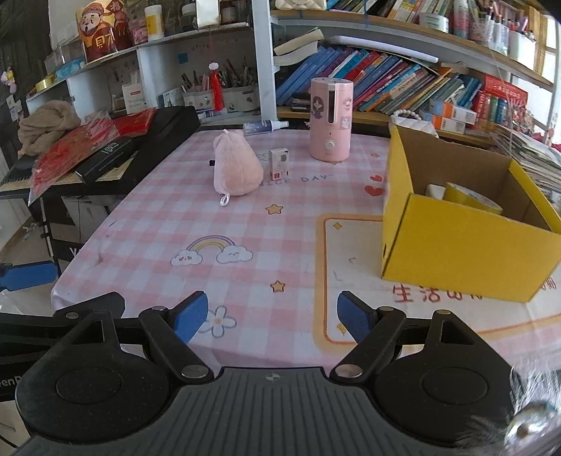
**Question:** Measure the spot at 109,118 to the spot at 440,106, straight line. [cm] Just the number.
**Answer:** 101.3

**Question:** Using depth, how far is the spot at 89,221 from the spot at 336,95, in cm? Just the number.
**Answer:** 130.3

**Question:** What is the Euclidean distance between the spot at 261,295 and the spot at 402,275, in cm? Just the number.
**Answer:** 16.0

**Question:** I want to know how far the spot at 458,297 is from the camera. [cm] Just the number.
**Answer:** 24.9

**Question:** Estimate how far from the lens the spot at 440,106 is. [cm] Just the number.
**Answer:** 55.6

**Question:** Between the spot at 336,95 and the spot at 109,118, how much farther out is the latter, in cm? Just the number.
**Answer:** 27.2

